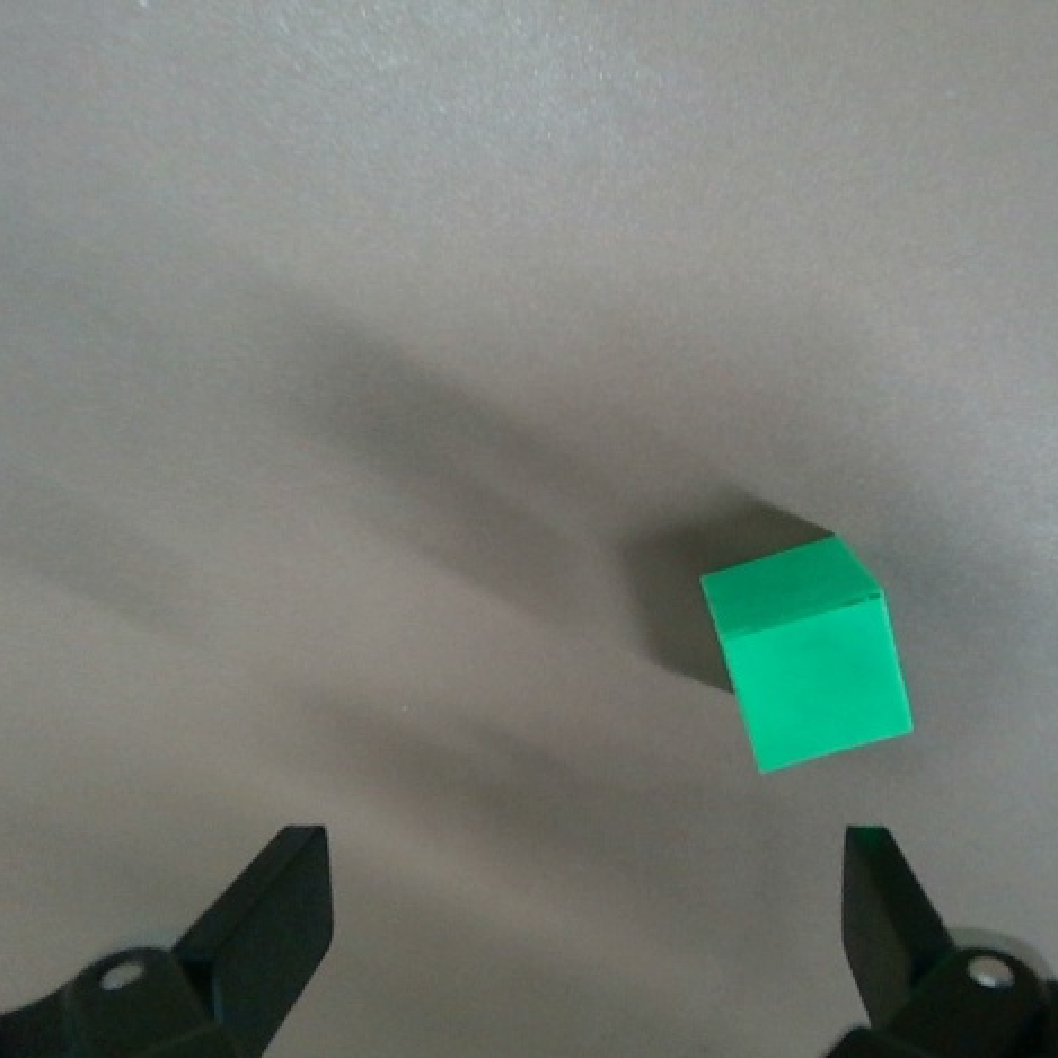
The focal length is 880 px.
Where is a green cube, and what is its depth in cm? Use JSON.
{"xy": [808, 659], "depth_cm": 16.5}
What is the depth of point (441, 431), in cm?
18.3
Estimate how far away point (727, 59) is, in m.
0.161
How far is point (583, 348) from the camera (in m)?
0.178
